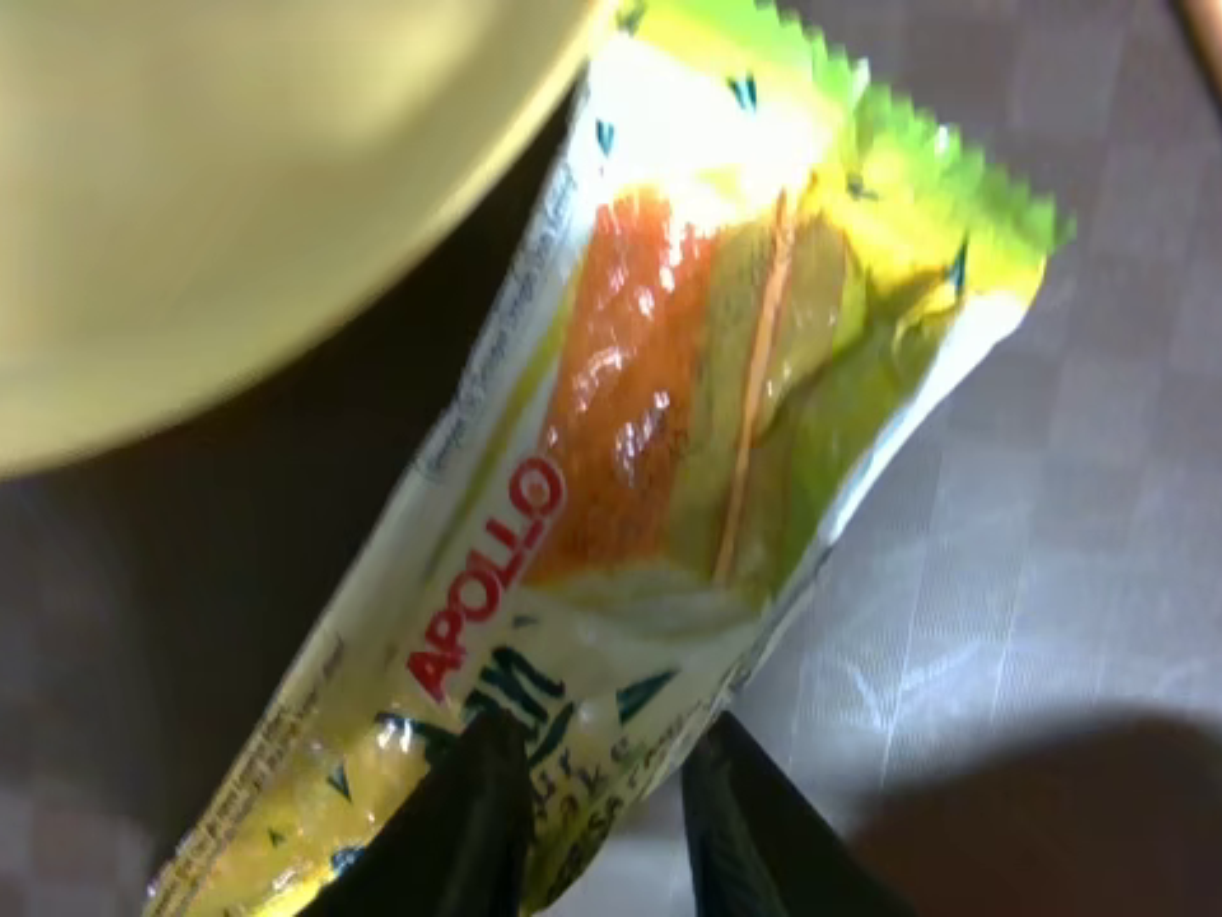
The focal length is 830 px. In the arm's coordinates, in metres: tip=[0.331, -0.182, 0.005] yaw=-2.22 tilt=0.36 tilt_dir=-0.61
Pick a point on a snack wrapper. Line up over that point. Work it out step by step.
Snack wrapper: at (782, 255)
Spot straight below the gripper: (586, 752)
Gap right in the image ≈ 0.020 m
Gap up in the image ≈ 0.055 m
Image right, in the arm's axes = (cos(yaw), sin(yaw)) = (cos(-2.22), sin(-2.22)) = (-0.605, -0.797)
Image up, in the arm's axes = (-sin(yaw), cos(yaw)) = (0.797, -0.605)
Move = gap right * image right + gap up * image up = 0.020 * (-0.605, -0.797) + 0.055 * (0.797, -0.605) = (0.032, -0.049) m
New position = tip + move = (0.331, -0.182) + (0.032, -0.049) = (0.363, -0.231) m
Distance to move = sqrt(0.032^2 + (-0.049)^2) = 0.059 m
Lined up before moving (within 0.02 m)? 0.059 >= 0.02, so no
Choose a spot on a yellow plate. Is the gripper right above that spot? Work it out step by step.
Yellow plate: at (110, 189)
Spot straight below the gripper: (586, 752)
Gap right in the image ≈ -0.058 m
Gap up in the image ≈ 0.065 m
Image right, in the arm's axes = (cos(yaw), sin(yaw)) = (cos(-2.22), sin(-2.22)) = (-0.605, -0.797)
Image up, in the arm's axes = (-sin(yaw), cos(yaw)) = (0.797, -0.605)
Move = gap right * image right + gap up * image up = -0.058 * (-0.605, -0.797) + 0.065 * (0.797, -0.605) = (0.087, 0.007) m
New position = tip + move = (0.331, -0.182) + (0.087, 0.007) = (0.418, -0.175) m
Distance to move = sqrt(0.087^2 + 0.007^2) = 0.087 m
Lined up (within 0.02 m)? 0.087 >= 0.02, so no
